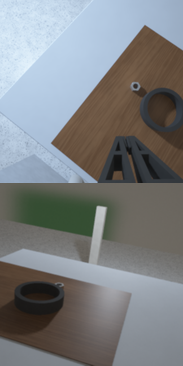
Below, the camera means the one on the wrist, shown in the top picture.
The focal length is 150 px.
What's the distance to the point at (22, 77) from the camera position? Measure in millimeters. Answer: Maybe 356 mm.
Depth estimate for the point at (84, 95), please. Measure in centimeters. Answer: I'd estimate 35 cm.
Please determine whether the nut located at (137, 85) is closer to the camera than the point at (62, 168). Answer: yes
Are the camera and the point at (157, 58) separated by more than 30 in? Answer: no
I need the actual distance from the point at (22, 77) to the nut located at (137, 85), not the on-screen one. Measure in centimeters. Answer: Approximately 26 cm.
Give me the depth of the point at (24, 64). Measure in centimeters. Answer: Roughly 126 cm.
